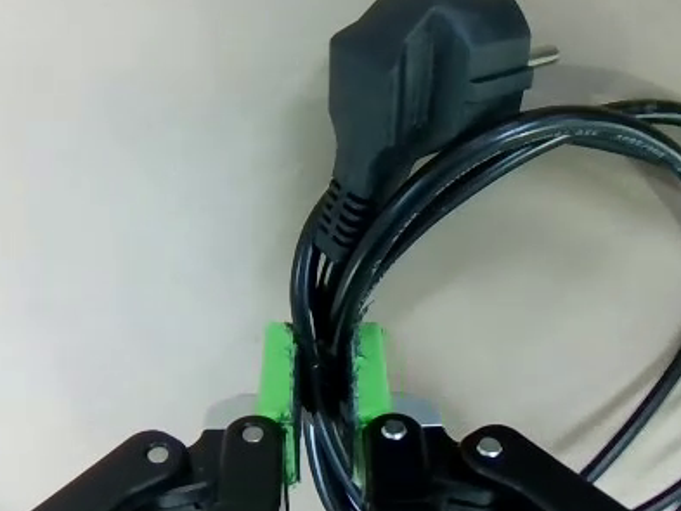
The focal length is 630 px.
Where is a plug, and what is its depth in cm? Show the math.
Position in the image: (437, 63)
Edge pixels: (337, 31), (438, 150)
Span in the image = √((438 − 337)² + (150 − 31)²) = 156 px
Actual span ≈ 3.2 cm
Depth = focal length × actual span ÷ span in the image = 630 × 3.2 ÷ 156 = 12.9 cm
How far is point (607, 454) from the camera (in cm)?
19.4
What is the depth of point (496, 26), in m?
0.12
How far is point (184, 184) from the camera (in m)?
0.18
